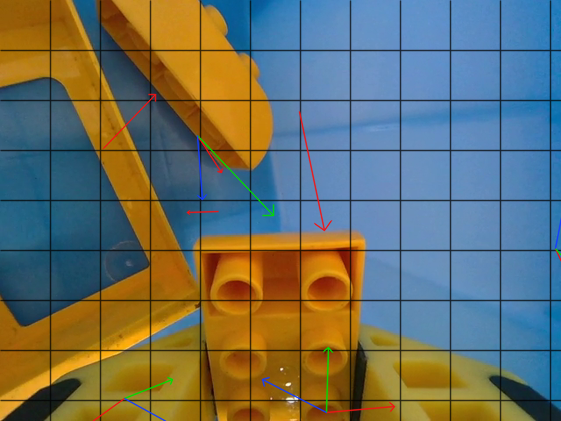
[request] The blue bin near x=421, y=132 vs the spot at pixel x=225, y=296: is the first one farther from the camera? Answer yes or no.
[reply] yes
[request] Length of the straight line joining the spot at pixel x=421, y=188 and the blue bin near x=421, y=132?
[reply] Taking depth into account, the spot at pixel x=421, y=188 and the blue bin near x=421, y=132 are 3.0 centimeters apart.
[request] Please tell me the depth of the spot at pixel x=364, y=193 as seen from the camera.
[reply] The depth at the spot at pixel x=364, y=193 is 17.0 centimeters.
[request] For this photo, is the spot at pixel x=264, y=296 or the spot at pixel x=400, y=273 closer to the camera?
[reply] Between the spot at pixel x=264, y=296 and the spot at pixel x=400, y=273, the lens is nearest to the spot at pixel x=264, y=296.
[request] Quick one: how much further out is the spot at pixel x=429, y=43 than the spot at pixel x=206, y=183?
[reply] The front-to-back separation from the spot at pixel x=206, y=183 back to the spot at pixel x=429, y=43 is 3.8 centimeters.
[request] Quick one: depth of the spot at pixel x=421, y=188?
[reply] Looking through the camera, the spot at pixel x=421, y=188 is about 18.5 centimeters away.
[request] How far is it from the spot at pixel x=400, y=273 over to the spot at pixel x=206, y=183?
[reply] Taking depth into account, the spot at pixel x=400, y=273 and the spot at pixel x=206, y=183 are 11.9 centimeters apart.
